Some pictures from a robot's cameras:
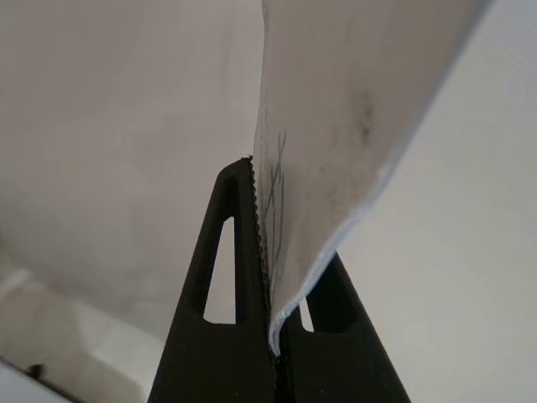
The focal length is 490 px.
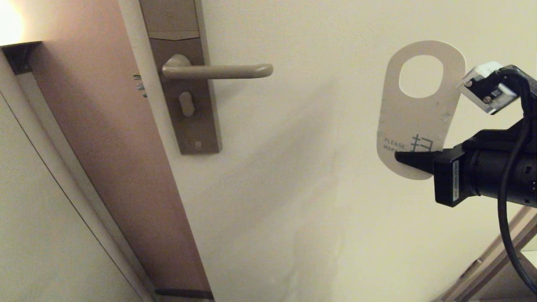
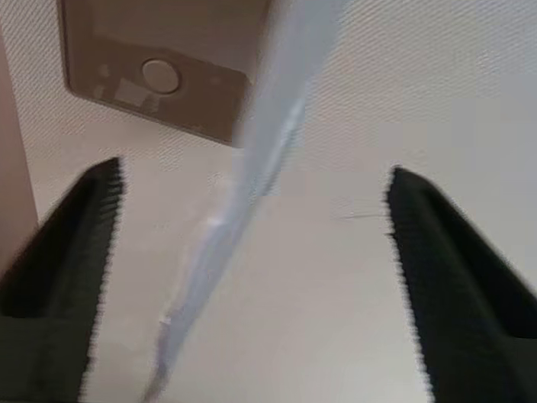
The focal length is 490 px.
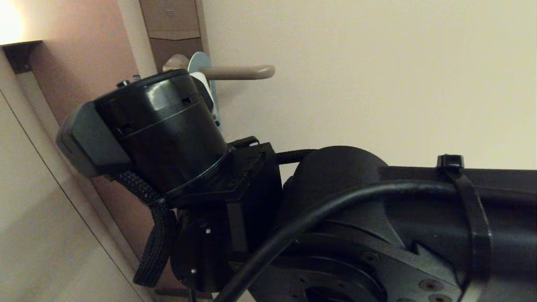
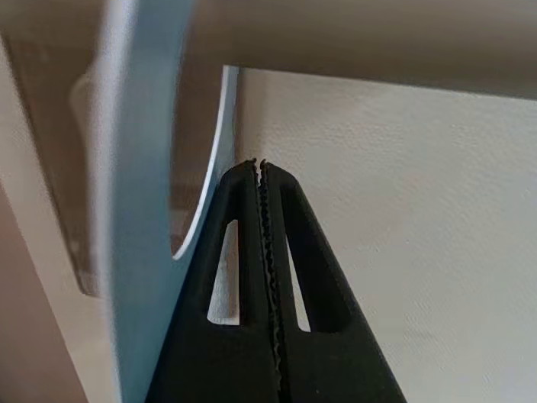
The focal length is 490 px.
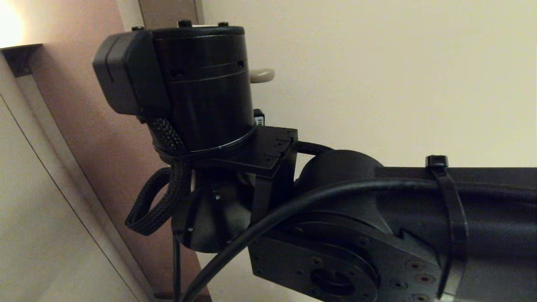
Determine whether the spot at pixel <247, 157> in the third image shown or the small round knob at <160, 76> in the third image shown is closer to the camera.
the small round knob at <160, 76> in the third image shown
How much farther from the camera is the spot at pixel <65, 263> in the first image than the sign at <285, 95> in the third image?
21.7in
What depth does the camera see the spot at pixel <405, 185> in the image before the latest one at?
6.9in
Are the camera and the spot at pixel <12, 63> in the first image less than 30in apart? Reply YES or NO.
YES
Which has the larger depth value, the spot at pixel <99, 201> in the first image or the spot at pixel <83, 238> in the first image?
the spot at pixel <83, 238> in the first image
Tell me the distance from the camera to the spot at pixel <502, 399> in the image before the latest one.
9.9in
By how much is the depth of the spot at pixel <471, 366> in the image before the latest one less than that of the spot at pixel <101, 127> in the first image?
4.1in
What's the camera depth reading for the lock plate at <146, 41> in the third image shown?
6.3in
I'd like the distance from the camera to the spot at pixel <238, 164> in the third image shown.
8.7in
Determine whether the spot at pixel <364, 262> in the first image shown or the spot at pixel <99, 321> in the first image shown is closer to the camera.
the spot at pixel <364, 262> in the first image shown
